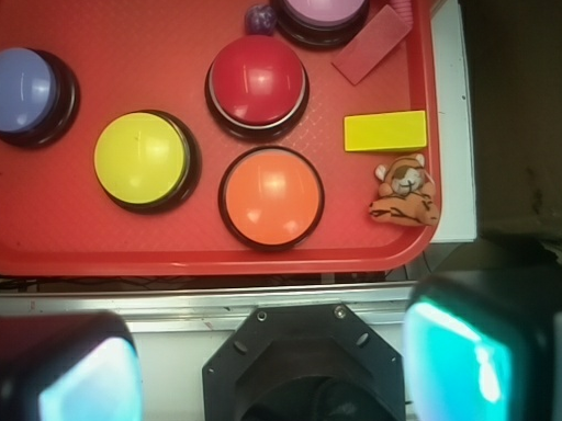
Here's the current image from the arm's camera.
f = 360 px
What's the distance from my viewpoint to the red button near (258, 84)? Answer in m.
It's 0.287 m away.
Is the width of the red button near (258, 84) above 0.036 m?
yes
